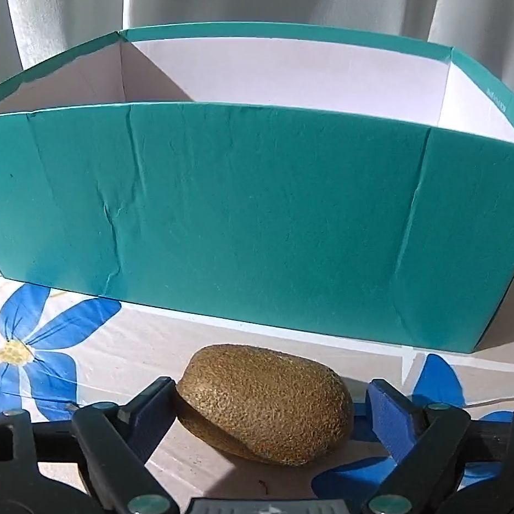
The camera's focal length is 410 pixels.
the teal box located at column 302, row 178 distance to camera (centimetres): 14
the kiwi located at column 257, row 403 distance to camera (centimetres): 14
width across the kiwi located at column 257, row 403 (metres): 0.04
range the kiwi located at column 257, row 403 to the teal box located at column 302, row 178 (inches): 3
